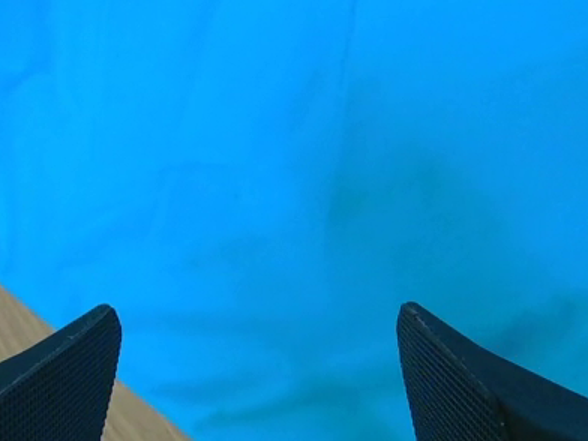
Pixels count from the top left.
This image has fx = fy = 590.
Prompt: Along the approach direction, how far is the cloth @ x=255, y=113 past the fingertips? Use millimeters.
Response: 133

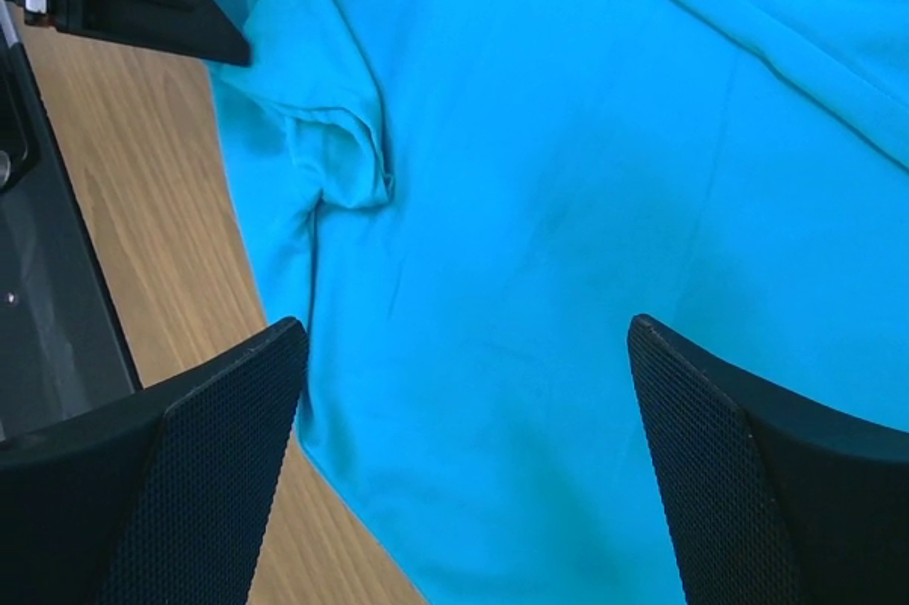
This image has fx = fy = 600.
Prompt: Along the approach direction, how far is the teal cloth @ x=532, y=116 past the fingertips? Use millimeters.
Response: 147

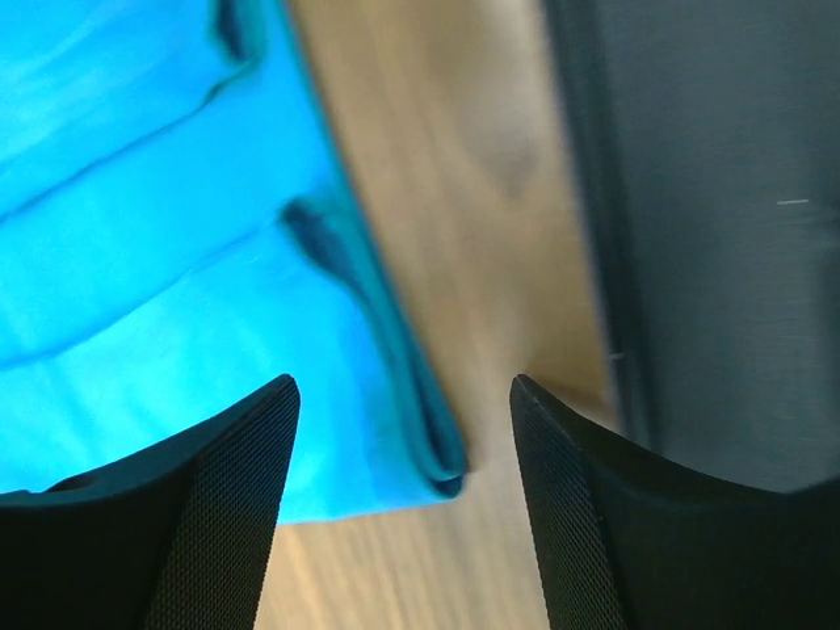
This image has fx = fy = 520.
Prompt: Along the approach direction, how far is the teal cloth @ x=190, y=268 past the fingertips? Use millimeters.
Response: 62

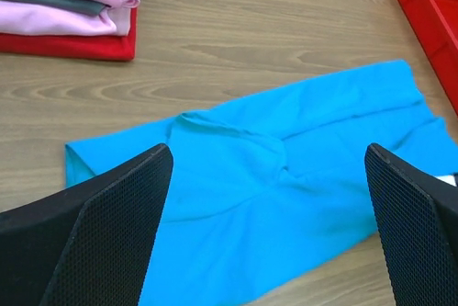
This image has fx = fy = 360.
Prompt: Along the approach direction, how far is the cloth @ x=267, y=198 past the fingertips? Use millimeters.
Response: 116

